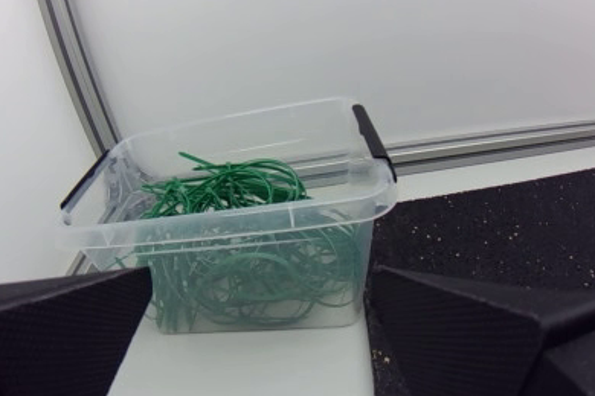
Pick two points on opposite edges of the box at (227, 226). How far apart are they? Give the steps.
Real size ≈ 23.0 cm
Opposite edges: (223, 118), (232, 329)
Apparent size = √((232 − 223)² + (329 − 118)²) = 211 px
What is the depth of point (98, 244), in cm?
26.4
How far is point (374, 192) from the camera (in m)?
0.210
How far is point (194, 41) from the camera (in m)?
0.479
